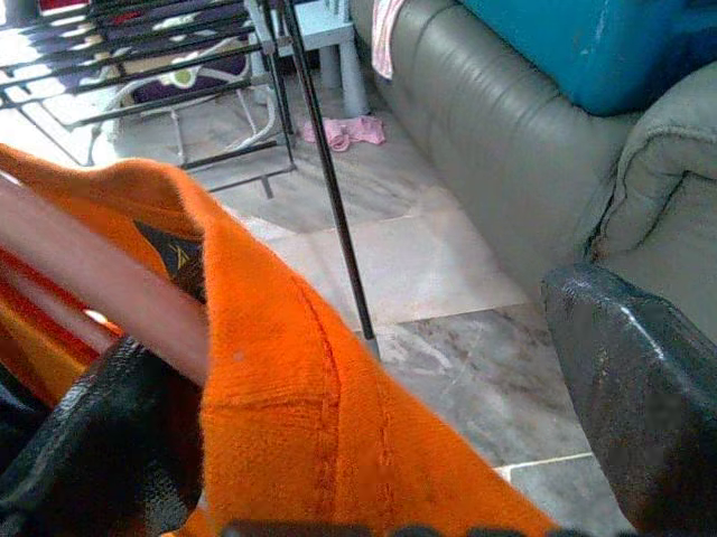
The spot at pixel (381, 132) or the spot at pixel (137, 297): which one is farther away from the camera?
the spot at pixel (381, 132)
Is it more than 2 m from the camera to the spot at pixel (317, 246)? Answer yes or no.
no
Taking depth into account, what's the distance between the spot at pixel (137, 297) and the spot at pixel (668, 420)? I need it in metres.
around 0.076 m
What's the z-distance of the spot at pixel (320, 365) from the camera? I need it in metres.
around 0.062 m
